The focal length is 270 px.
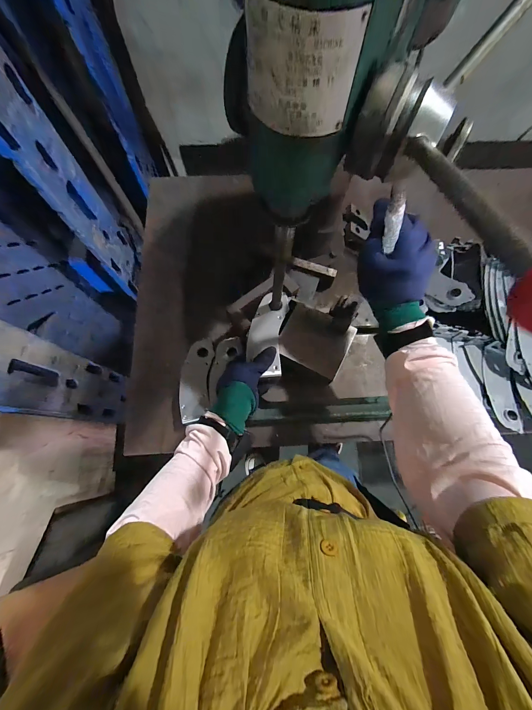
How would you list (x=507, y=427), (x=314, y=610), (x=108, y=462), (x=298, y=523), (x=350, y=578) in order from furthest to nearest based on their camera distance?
(x=108, y=462), (x=507, y=427), (x=298, y=523), (x=350, y=578), (x=314, y=610)

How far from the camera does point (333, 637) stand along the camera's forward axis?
0.527 feet

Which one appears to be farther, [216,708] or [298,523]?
[298,523]

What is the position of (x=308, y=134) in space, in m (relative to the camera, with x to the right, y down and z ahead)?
(0.031, -0.162, 0.197)

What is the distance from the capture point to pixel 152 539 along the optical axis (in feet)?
0.964

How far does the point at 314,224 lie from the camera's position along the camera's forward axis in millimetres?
598

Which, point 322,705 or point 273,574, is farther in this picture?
point 273,574

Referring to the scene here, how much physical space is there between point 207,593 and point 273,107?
346 millimetres

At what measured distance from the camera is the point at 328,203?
573 mm

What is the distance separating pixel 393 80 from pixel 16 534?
106.0 cm

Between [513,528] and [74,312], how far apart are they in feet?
3.256

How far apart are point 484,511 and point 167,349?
619mm

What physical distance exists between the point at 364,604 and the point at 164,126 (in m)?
1.484

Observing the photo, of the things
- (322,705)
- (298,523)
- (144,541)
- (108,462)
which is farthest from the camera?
(108,462)

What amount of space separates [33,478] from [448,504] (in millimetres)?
942

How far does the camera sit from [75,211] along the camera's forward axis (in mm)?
631

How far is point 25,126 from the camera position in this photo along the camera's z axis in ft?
1.614

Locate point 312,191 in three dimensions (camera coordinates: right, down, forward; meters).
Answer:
(0.043, -0.153, 0.252)

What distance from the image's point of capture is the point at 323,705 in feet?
0.458

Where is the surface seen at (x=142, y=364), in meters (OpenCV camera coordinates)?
(-0.289, 0.023, 0.630)

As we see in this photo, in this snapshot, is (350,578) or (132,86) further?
(132,86)

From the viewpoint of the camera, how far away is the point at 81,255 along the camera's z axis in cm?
79.0

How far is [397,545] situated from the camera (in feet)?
0.710
